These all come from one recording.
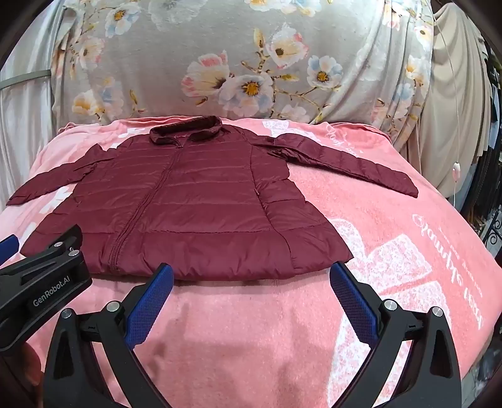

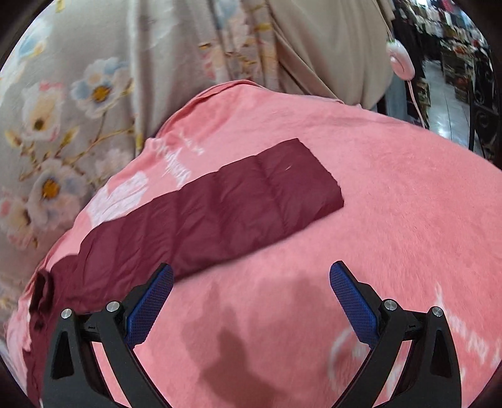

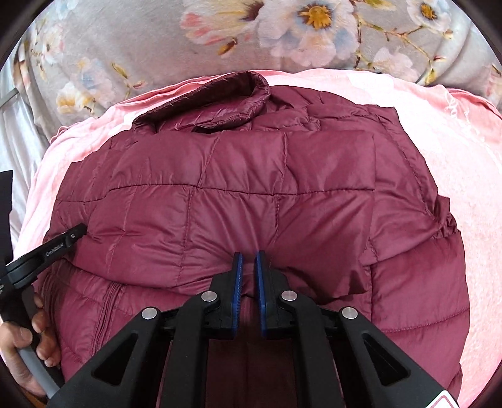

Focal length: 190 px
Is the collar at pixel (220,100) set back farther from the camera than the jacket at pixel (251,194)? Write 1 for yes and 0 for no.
1
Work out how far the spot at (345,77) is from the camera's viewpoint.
approx. 29.4 cm
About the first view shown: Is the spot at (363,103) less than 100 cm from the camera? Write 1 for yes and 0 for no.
1
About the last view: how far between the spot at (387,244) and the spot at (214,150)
approx. 13.5 cm
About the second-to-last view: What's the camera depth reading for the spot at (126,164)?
approx. 47.1 cm
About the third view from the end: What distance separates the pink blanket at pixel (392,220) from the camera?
approx. 27.3 cm
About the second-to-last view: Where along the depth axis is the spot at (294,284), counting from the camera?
approx. 13.2 cm
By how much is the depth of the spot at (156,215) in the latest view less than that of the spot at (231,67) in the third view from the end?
43.6 cm
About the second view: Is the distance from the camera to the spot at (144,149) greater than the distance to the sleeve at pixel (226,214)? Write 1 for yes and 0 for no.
1
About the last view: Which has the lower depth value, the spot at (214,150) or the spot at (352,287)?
the spot at (352,287)
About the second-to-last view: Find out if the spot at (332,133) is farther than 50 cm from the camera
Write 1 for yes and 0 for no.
0
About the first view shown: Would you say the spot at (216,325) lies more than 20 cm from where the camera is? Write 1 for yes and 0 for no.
0
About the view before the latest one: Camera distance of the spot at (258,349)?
approx. 10.8 cm
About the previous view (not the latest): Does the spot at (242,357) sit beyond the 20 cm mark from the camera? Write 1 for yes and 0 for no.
0
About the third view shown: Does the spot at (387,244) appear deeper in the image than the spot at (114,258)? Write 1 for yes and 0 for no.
0
